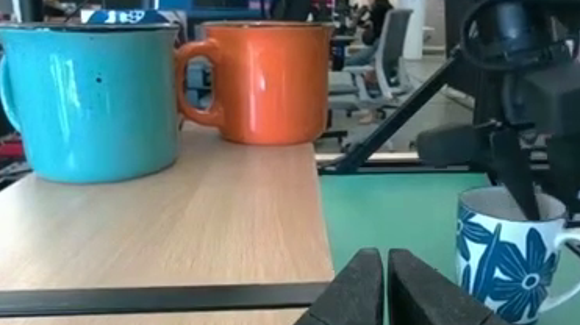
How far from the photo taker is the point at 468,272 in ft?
1.280

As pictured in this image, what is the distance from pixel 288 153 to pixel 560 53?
214 mm

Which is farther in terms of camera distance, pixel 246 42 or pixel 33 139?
pixel 246 42

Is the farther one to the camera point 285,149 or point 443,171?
point 443,171

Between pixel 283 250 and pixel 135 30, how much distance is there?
176 millimetres

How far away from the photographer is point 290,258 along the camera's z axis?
220 millimetres

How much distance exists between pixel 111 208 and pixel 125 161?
5.6cm

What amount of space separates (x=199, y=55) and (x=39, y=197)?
160 mm

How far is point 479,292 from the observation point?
15.16 inches

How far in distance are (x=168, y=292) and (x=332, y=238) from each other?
0.398m

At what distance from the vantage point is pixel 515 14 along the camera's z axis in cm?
35.3

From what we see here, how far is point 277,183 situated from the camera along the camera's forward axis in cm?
32.2

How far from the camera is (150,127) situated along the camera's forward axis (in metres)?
0.345

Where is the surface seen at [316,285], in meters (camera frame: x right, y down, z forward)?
(0.011, 0.048, 0.198)

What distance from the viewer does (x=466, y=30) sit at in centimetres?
38.2

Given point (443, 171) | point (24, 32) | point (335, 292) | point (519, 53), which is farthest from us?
point (443, 171)

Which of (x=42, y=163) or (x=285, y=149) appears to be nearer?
(x=42, y=163)

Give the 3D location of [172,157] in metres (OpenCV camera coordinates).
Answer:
(-0.082, -0.003, 0.371)

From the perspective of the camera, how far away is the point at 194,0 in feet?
3.609

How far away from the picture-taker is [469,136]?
1.224ft

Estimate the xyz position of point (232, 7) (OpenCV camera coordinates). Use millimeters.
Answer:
(-132, -367, 1230)

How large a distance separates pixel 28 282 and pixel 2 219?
8.2 centimetres

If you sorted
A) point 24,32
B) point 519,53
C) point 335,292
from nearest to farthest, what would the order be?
1. point 335,292
2. point 24,32
3. point 519,53
